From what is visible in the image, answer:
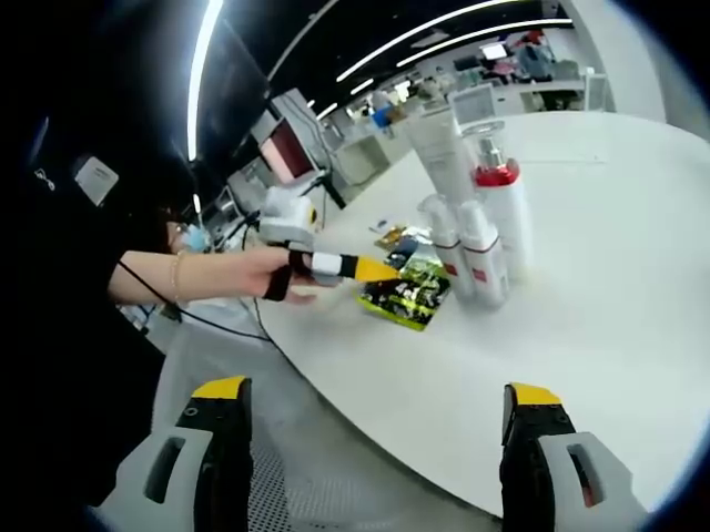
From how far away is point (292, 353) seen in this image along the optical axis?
0.34 metres

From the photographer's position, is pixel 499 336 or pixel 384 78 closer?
pixel 499 336

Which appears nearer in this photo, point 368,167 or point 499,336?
point 499,336

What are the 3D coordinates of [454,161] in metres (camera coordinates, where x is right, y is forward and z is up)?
(0.075, 0.180, 0.101)

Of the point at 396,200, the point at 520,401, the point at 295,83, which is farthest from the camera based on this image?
the point at 295,83

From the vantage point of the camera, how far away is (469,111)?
136.4 centimetres

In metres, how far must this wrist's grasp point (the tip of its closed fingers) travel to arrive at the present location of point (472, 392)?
0.10

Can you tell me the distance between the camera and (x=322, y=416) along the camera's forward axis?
238mm

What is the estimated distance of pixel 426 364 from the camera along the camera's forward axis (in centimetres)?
22.0

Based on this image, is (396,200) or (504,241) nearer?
(504,241)

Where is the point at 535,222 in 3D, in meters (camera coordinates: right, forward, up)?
(0.238, 0.269, 0.076)

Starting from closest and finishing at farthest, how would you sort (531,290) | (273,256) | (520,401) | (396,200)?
1. (520,401)
2. (531,290)
3. (273,256)
4. (396,200)

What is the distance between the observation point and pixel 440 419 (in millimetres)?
170

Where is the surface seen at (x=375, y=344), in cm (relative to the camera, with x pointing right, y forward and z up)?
(0.8, 27.6, -8.4)

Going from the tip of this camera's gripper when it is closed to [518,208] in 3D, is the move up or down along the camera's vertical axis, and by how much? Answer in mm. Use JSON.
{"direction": "up", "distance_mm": 113}

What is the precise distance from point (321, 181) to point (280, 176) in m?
0.31

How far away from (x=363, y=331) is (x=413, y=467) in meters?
0.18

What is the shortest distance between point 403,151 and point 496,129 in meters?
3.00

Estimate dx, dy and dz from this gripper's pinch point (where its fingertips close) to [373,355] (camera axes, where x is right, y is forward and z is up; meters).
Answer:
(-0.006, 0.137, -0.039)

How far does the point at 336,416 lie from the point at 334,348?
0.318ft

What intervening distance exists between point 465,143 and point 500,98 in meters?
2.37

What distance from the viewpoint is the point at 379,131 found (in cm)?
275.6

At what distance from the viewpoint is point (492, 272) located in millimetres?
186

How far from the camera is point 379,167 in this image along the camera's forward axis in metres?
3.71

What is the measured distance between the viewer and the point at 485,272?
0.616ft

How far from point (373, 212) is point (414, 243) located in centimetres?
23.8

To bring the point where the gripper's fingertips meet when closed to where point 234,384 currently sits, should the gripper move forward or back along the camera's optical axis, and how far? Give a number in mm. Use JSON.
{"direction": "back", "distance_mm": 38}
